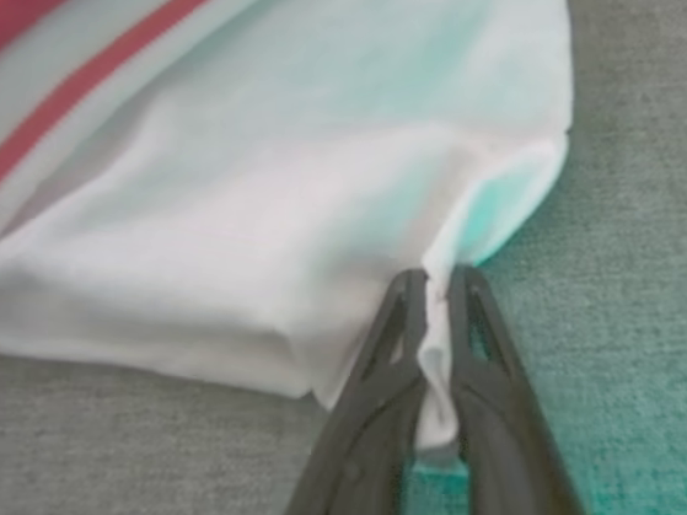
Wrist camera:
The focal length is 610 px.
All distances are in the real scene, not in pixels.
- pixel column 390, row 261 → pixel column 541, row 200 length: 30 millimeters
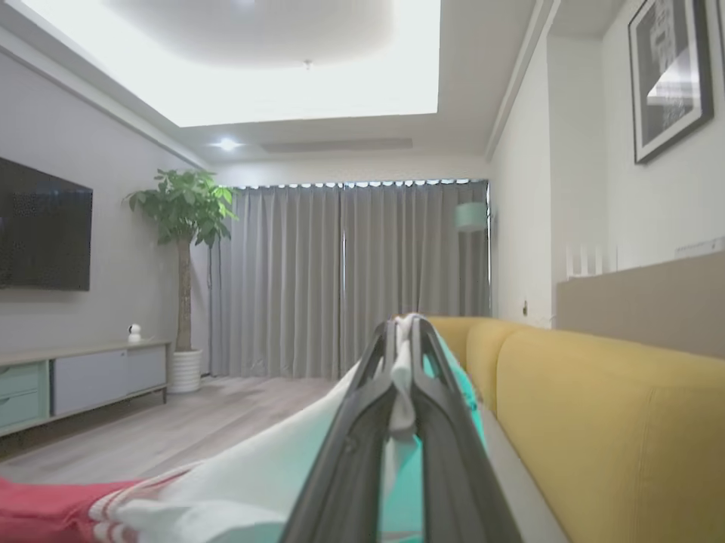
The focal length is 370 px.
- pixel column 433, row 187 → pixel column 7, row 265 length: 3291 millimeters
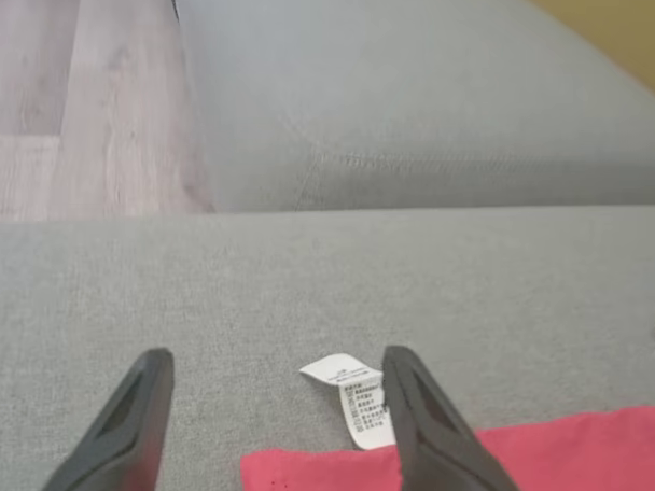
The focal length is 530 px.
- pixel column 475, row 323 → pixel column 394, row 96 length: 335 millimeters
